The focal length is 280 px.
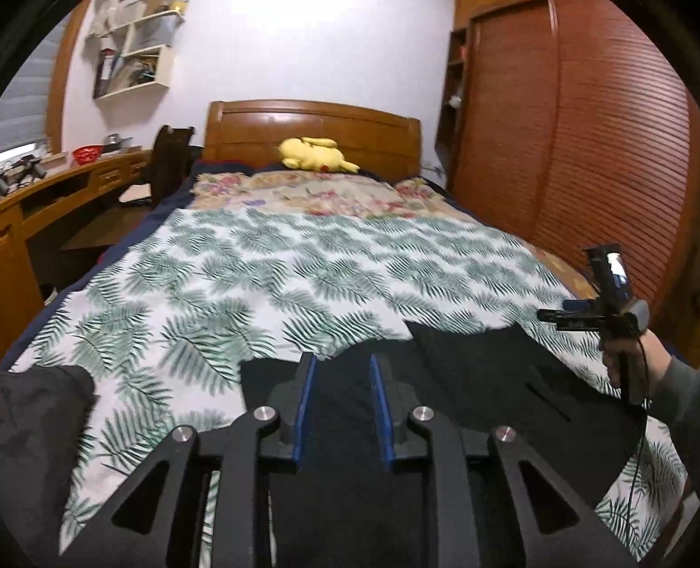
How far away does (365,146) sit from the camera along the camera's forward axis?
1.66m

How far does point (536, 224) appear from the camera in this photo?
98.6 centimetres

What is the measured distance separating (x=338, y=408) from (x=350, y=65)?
201.3 cm

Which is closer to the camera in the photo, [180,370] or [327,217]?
[180,370]

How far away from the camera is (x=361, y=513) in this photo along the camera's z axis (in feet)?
0.56

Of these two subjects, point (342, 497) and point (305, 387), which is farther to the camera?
point (342, 497)

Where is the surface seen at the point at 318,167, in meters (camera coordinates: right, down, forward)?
(-0.175, -0.664, 1.461)

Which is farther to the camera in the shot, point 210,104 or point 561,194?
point 210,104

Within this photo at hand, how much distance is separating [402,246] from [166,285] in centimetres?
58.4

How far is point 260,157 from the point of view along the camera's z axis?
1.51 m

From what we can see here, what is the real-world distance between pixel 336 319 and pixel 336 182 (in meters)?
1.11

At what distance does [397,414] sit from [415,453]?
0.053 feet

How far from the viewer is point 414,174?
1827 millimetres

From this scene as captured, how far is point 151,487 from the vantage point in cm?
4.2

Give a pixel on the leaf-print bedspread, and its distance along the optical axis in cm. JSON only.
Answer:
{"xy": [240, 279], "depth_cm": 48.5}

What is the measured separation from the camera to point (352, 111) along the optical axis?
158.2 cm

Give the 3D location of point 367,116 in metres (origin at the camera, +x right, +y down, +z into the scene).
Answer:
(0.120, -1.131, 1.614)

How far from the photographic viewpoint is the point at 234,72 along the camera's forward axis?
1.29 m
